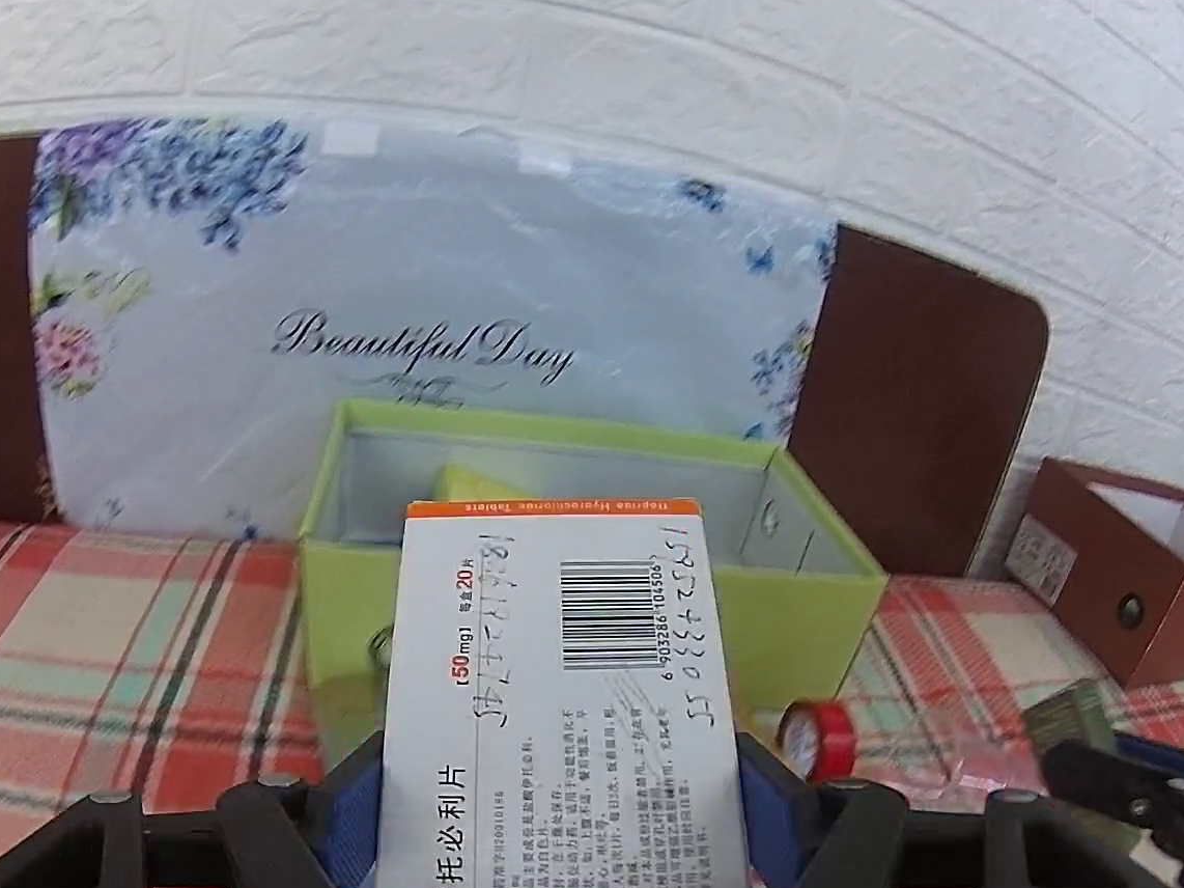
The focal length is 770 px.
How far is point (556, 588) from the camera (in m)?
0.151
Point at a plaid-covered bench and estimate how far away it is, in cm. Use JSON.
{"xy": [55, 645], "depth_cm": 34.0}
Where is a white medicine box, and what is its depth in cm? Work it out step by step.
Pixel: (563, 708)
Edge pixels: (385, 736), (734, 736)
Size in pixels = 734 - 385 = 349 px
Real size ≈ 6.1 cm
Distance from the camera = focal length · real size / size in pixels = 770 · 6.1 / 349 = 13.5 cm
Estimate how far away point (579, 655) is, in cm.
14.3
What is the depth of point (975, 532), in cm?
57.4
